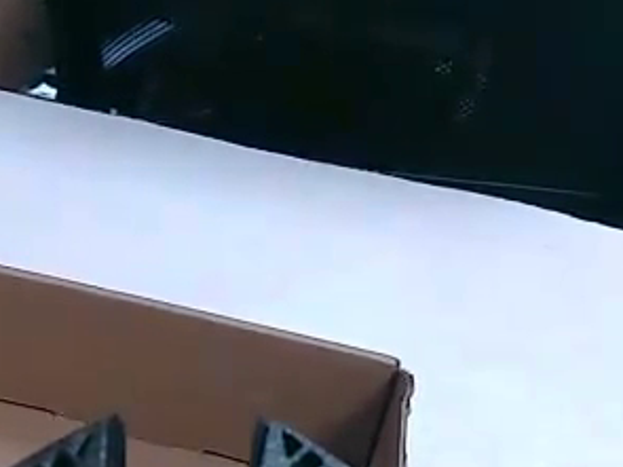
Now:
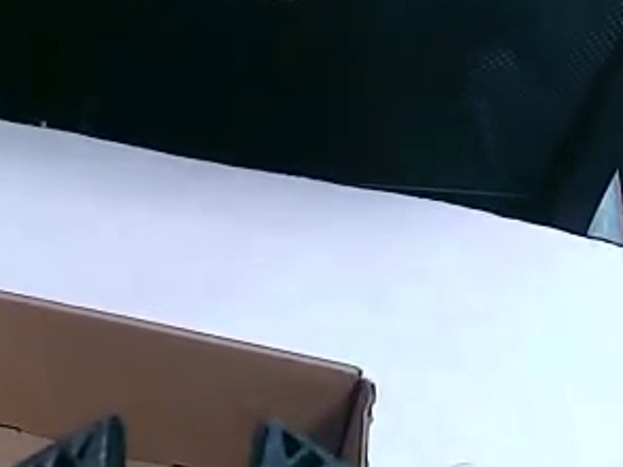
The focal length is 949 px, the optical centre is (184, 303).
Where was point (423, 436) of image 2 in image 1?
[494, 439]
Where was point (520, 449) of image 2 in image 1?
[596, 457]
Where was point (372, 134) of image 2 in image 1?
[444, 127]
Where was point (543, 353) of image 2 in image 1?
[622, 359]
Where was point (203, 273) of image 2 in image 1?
[268, 263]
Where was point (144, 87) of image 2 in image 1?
[211, 74]
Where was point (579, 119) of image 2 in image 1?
out of view
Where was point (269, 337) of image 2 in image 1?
[334, 330]
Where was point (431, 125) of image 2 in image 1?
[506, 120]
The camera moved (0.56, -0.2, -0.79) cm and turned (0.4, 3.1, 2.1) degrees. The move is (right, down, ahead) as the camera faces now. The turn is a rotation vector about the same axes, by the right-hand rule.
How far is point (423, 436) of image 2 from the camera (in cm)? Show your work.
In image 1: (494, 439)
Lens distortion: small
Without the rotation = (494, 439) rotated by (-0.4, -3.1, -2.1) degrees = (443, 433)
Disparity in x = 443 − 423 = 20 px
Pixels from centre = 443 − 184 = 259 px
Depth = (focal length × move right − pixels from centre × move ahead) ÷ disparity = (949 × 0.56 − 259 × (-0.79)) ÷ 20 = (531.44 − (-204.61)) ÷ 20 = 736.05 ÷ 20 = 36.8 cm
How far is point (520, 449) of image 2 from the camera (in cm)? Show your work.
In image 1: (596, 457)
Lens distortion: small
Without the rotation = (596, 457) rotated by (-0.4, -3.1, -2.1) degrees = (542, 446)
Disparity in x = 542 − 520 = 22 px
Pixels from centre = 542 − 184 = 358 px
Depth = (focal length × move right − pixels from centre × move ahead) ÷ disparity = (949 × 0.56 − 358 × (-0.79)) ÷ 22 = (531.44 − (-282.82)) ÷ 22 = 814.26 ÷ 22 = 37.0 cm
